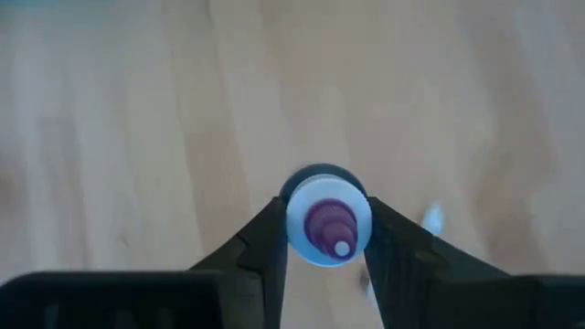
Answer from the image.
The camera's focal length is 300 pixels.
Prompt: What's the depth of the white collar at (x=297, y=224) in this frame?
Response: 9.5 cm.

Prompt: So how far away from us is the surface at (x=386, y=250) in this picture?
Response: 7.6 cm.

Prompt: Quick one: depth of the surface at (x=207, y=216)?
Response: 25.0 cm.

Prompt: Along the viewing direction, how far away is the surface at (x=347, y=111)?
Response: 26.7 cm.

Prompt: Quick sanity check: the surface at (x=93, y=234) more than 20 cm out from the camera?
Response: Yes.

Prompt: From where this photo was taken, how far away is the surface at (x=320, y=162)?
Response: 25.9 cm.

